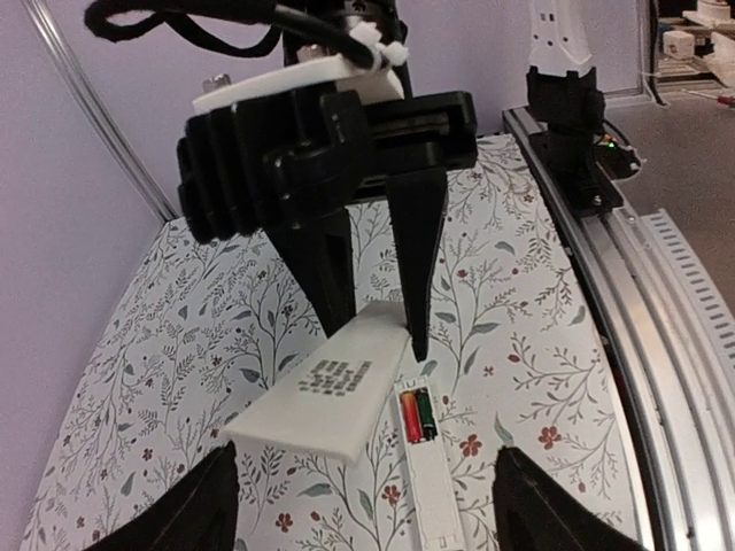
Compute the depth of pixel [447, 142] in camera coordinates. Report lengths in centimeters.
Maybe 13.7 centimetres.
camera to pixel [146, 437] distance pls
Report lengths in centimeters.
I'd estimate 38.4 centimetres.
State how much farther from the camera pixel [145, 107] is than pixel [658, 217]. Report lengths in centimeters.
I'd say 27.6 centimetres.
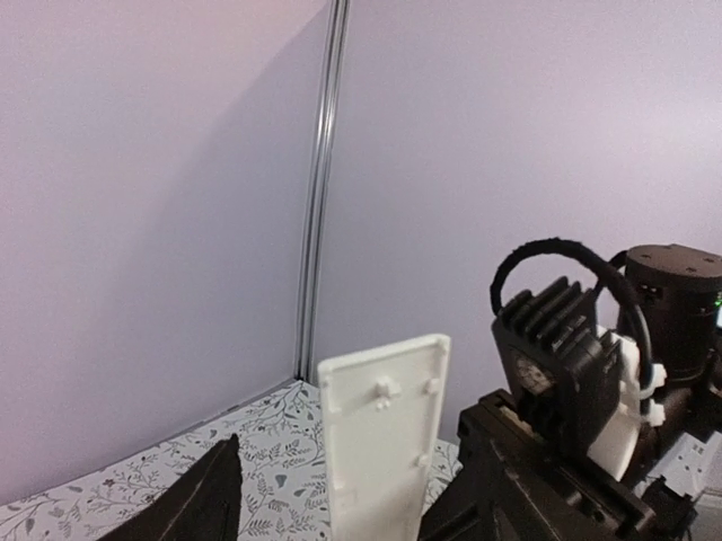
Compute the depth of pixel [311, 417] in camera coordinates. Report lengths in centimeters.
Maybe 71.6 centimetres.
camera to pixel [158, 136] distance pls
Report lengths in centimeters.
I'd estimate 49.1 centimetres.
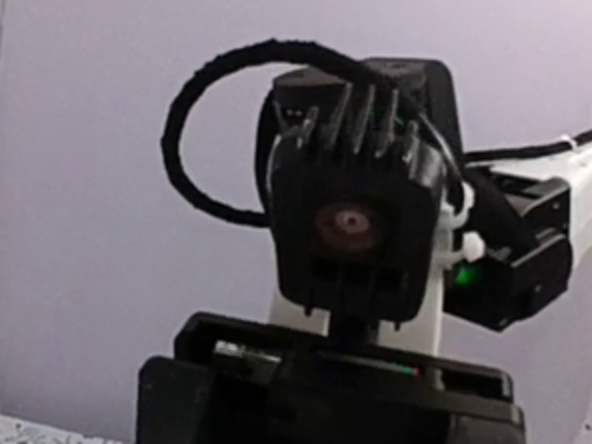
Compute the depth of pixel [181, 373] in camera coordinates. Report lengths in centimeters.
Maybe 18.0 centimetres.
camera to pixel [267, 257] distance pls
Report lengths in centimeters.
I'd estimate 80.3 centimetres.
